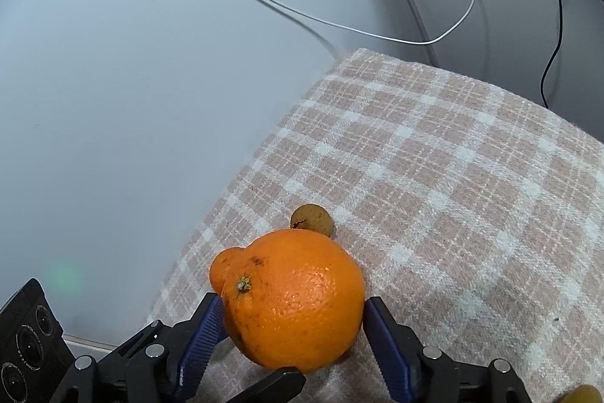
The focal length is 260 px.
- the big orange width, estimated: 6.9 centimetres
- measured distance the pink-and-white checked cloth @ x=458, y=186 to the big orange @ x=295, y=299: 11.0 centimetres
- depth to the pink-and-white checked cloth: 12.5 centimetres
